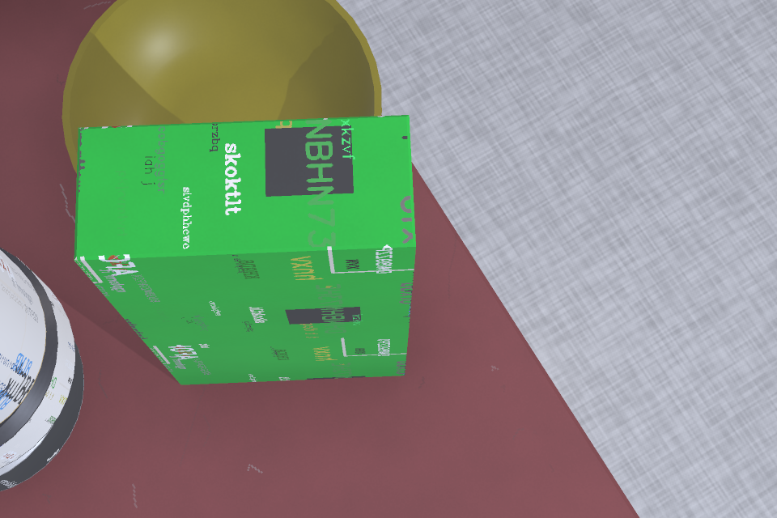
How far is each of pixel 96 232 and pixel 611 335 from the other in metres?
1.19

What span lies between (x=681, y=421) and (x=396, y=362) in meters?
1.03

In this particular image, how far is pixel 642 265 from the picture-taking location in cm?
148.9

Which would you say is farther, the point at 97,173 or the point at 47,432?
the point at 47,432

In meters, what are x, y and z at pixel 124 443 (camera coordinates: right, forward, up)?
(-0.106, 0.489, -0.074)

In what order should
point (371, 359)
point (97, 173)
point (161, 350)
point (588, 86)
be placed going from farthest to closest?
point (588, 86), point (371, 359), point (161, 350), point (97, 173)

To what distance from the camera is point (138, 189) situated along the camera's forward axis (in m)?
0.33

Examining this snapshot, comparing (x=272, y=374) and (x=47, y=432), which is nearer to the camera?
(x=47, y=432)

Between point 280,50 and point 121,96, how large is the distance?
7.1 cm

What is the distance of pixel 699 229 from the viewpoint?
4.929ft

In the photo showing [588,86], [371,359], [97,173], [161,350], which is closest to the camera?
[97,173]

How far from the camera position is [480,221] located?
1.50 meters

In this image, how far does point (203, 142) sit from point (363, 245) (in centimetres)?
5.3

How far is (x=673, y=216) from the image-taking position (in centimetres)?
150.7

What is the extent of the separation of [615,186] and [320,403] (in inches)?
42.54

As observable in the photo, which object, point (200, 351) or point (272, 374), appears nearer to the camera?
point (200, 351)

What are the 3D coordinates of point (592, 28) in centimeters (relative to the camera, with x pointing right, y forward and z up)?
(26.5, 158.0, 29.9)

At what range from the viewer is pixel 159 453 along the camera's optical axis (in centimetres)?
48.8

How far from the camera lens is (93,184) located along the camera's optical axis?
1.079ft

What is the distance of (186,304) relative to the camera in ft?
1.22

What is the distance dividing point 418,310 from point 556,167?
1.05 metres

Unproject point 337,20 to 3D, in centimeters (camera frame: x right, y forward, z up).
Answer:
(-2.1, 50.8, 9.9)

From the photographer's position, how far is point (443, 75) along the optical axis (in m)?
1.56
